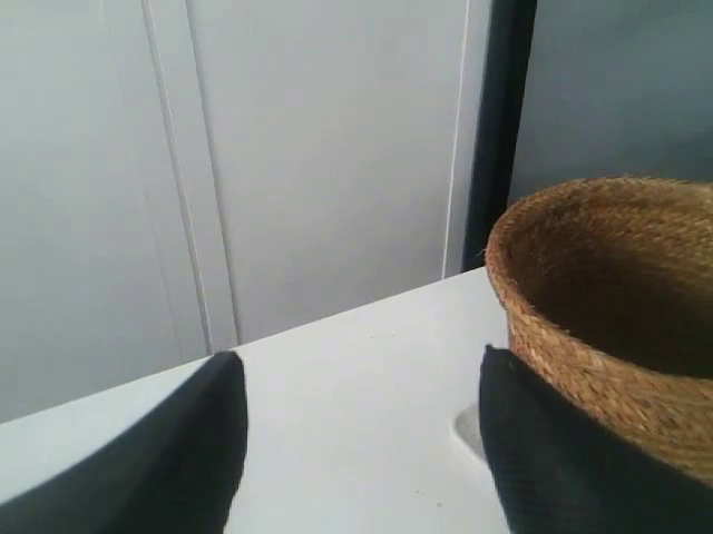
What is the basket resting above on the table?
The basket is above a flat, light grey object lying on the white surface.
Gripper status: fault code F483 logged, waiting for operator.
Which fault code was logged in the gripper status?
The logged fault code is F483.
If you stretched a string from the basket at (617, 299) straight to the spot at (469, 432), how long would it be, in inches?
8 in.
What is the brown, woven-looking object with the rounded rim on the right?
It is a basket.
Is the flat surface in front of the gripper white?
Yes, it is white.
